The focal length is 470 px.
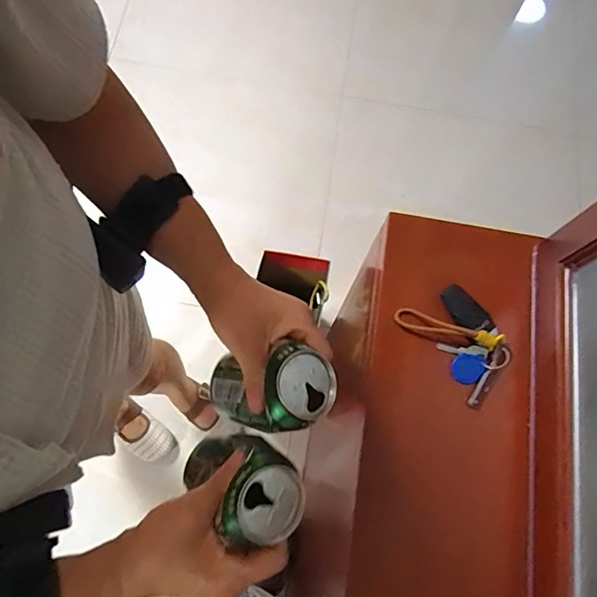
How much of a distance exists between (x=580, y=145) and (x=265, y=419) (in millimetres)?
1700

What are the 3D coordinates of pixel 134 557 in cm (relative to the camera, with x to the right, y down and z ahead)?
(-11.6, 18.3, 33.2)

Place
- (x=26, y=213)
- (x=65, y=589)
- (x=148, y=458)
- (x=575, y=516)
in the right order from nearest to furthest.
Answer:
1. (x=26, y=213)
2. (x=65, y=589)
3. (x=575, y=516)
4. (x=148, y=458)

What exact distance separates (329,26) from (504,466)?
79.13 inches

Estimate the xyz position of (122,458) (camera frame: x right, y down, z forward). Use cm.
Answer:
(-46.5, 42.3, 123.9)

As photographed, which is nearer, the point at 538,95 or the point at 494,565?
the point at 494,565

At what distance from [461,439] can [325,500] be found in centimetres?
78.2

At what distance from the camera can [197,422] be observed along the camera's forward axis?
1.235 m

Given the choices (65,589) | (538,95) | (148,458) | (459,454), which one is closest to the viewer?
(65,589)

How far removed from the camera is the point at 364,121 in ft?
5.567

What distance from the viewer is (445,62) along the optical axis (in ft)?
5.959

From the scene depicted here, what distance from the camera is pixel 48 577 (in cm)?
31.2

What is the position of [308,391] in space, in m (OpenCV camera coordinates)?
(0.008, 0.072, 0.365)

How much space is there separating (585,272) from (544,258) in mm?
71

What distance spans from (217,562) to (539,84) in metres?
1.977

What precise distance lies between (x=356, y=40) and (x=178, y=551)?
6.790 feet

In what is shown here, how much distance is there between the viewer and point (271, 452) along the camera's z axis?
14.81 inches

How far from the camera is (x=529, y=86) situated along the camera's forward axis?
1.754 meters

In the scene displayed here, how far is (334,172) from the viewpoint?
5.678 feet

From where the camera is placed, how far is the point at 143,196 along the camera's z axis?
375 millimetres

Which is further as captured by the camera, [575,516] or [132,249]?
[575,516]

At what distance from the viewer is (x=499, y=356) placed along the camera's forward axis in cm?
50.9

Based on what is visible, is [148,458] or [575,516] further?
[148,458]
